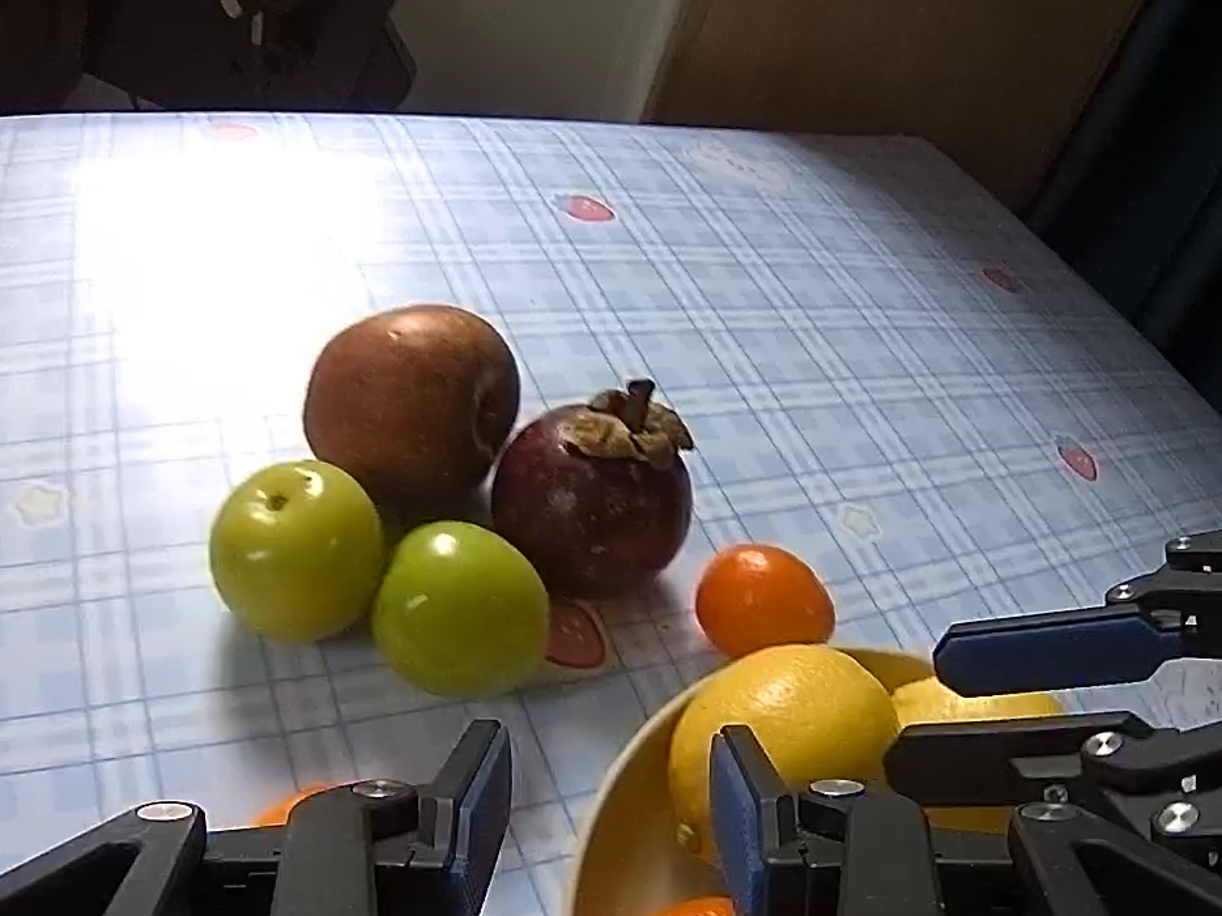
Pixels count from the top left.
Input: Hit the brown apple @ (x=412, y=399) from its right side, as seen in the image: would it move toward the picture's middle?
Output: no
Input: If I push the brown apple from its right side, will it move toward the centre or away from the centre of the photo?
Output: away from the centre
